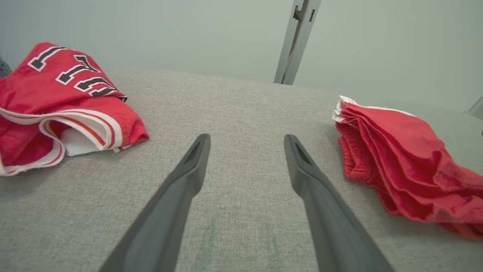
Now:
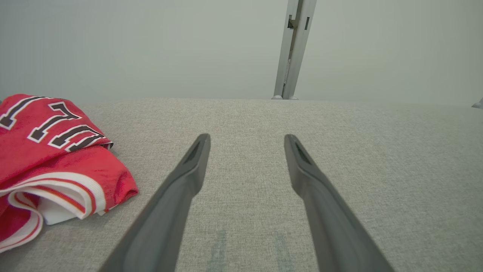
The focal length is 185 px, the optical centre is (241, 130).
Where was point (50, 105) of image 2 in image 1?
[75, 56]
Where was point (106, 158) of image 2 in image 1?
[122, 106]
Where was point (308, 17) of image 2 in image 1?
[313, 10]
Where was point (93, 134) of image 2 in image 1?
[110, 87]
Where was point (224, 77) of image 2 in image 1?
[228, 60]
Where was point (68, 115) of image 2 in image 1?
[89, 68]
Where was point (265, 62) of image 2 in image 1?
[268, 49]
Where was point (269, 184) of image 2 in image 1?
[262, 144]
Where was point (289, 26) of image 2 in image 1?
[294, 17]
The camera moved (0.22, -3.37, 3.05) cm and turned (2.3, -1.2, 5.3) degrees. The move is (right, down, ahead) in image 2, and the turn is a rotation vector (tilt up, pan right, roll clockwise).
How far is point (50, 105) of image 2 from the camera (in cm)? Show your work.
In image 1: (75, 56)
Lens distortion: too large to triangulate
Depth ≈ 18.0 cm
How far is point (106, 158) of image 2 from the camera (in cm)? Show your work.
In image 1: (122, 106)
Lens distortion: small
Without the rotation = (122, 106) rotated by (-2.3, 1.2, -5.3) degrees = (126, 124)
Parallax in y = 124 - 158 = -34 px
Pixels from centre = 124 - 130 = -6 px
Depth = (focal length · move down - pixels from centre · move ahead) / parallax = (185 · (-3.37) - (-6) · 3.05) / (-34) = (-623.45 - (-18.3)) / (-34) = -605.15 / (-34) = 17.8 cm
